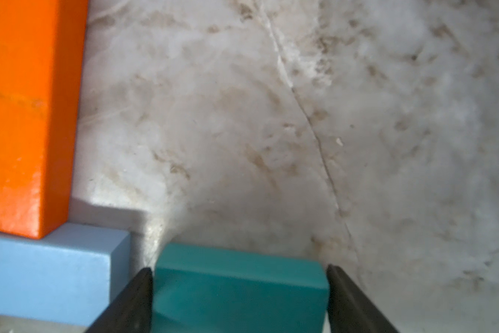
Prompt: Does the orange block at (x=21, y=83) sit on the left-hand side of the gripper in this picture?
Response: Yes

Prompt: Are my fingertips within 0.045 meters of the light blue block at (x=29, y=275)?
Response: No

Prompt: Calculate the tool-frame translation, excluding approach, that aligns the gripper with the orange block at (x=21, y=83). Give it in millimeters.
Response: Go 69 millimeters left and 67 millimeters up.

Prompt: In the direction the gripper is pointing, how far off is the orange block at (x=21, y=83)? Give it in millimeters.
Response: 14 millimeters from the fingertips.

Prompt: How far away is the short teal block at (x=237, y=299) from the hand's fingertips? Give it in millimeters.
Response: 11 millimeters.

